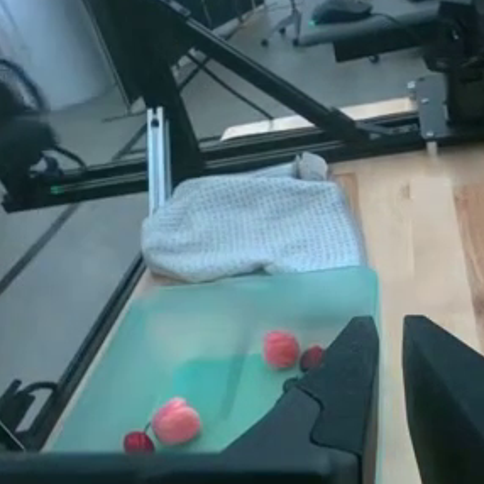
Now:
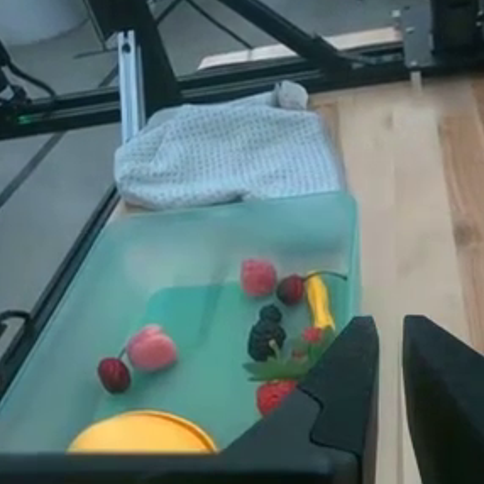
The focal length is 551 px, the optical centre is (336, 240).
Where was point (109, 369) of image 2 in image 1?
[134, 443]
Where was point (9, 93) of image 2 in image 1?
[43, 165]
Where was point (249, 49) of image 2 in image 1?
[270, 120]
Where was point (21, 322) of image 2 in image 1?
[48, 393]
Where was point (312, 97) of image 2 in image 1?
[331, 167]
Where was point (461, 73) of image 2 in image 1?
[475, 142]
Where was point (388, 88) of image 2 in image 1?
[405, 158]
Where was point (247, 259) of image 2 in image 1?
[271, 331]
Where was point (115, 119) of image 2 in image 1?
[142, 189]
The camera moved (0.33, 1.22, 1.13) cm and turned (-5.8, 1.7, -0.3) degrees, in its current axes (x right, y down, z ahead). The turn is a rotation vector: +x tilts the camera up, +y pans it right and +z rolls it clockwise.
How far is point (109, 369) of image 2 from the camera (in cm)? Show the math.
In image 1: (134, 443)
Lens distortion: small
Corrected for the turn = (134, 443) rotated by (5.8, -1.7, 0.3) degrees = (121, 383)
Shift in y = 383 - 369 = 14 px
Pixels from centre = 383 - 240 = 143 px
Depth = (focal length · move down - pixels from centre · move ahead) / shift = (551 · 1.22 - 143 · 1.13) / 14 = (672.22 - 161.59) / 14 = 510.63 / 14 = 36.5 cm
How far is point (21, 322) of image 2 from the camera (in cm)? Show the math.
In image 1: (48, 393)
Lens distortion: small
Corrected for the turn = (48, 393) rotated by (5.8, -1.7, 0.3) degrees = (33, 335)
Shift in y = 335 - 322 = 13 px
Pixels from centre = 335 - 240 = 95 px
Depth = (focal length · move down - pixels from centre · move ahead) / shift = (551 · 1.22 - 95 · 1.13) / 13 = (672.22 - 107.35) / 13 = 564.87 / 13 = 43.5 cm
